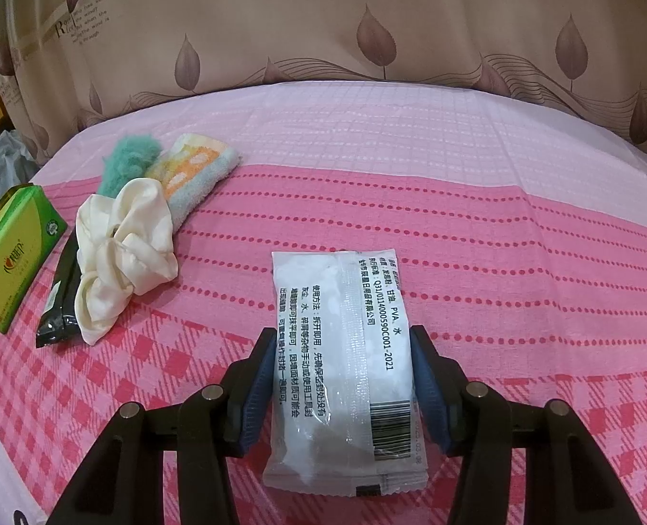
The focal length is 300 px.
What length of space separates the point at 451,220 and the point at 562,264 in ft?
0.250

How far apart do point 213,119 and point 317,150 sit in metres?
0.170

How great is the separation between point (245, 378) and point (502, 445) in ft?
0.242

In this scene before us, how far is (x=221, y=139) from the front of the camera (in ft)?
0.869

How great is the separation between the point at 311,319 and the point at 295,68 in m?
0.356

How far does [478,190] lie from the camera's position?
7.02 inches

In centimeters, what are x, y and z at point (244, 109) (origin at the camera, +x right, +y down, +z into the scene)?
(-9.7, -18.2, 31.0)

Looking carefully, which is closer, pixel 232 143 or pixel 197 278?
pixel 197 278

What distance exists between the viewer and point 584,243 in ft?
0.453

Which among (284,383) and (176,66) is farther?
(176,66)

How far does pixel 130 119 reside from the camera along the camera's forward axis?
397mm

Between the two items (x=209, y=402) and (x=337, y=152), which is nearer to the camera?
(x=209, y=402)

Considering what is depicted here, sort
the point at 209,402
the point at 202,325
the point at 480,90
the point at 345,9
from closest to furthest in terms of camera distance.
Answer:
the point at 209,402
the point at 202,325
the point at 345,9
the point at 480,90

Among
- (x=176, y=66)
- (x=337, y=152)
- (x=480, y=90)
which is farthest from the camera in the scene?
(x=176, y=66)

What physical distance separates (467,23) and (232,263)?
34.5 centimetres

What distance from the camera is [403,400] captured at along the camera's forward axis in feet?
0.304

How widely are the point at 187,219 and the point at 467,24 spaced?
0.347 m

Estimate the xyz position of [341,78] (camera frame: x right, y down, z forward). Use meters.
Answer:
(0.020, -0.242, 0.333)

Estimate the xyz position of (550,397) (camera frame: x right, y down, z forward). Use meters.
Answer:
(0.097, 0.060, 0.090)

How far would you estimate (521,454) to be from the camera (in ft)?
0.256

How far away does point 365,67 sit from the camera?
315 millimetres

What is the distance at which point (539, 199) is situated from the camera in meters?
0.167

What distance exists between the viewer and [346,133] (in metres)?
0.240
